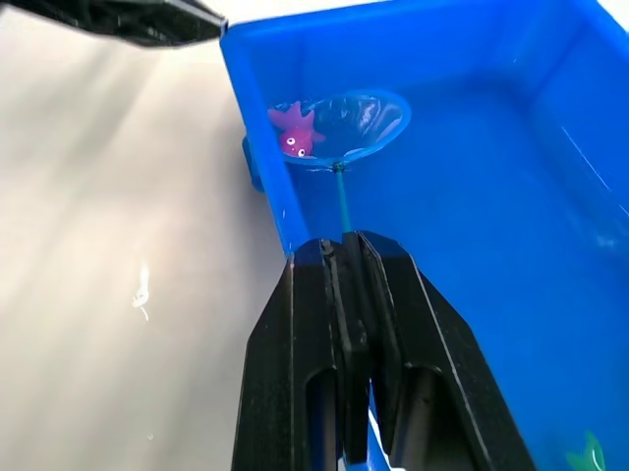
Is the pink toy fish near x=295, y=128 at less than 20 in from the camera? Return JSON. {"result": true}
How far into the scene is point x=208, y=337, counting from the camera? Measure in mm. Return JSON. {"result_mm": 196}
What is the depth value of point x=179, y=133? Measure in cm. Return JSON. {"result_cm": 26.3}
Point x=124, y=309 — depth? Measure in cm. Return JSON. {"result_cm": 20.5}
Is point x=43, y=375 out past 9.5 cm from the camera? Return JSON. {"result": true}
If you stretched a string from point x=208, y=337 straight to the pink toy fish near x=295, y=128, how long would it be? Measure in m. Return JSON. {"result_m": 0.123}
